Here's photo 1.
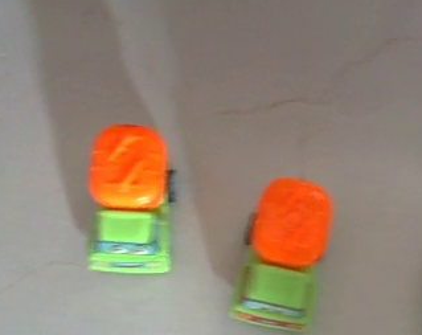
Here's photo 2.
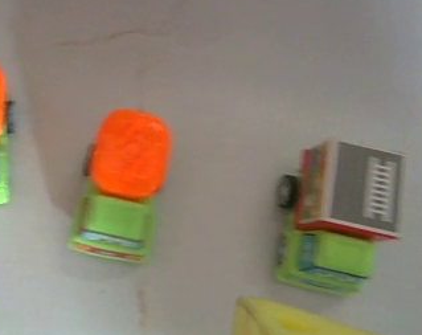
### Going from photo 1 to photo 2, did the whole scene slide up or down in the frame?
up

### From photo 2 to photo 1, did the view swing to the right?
no

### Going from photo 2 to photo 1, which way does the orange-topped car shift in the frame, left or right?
right

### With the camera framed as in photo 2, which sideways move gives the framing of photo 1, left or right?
left

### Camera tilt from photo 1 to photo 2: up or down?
down

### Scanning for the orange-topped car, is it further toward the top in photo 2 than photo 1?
yes

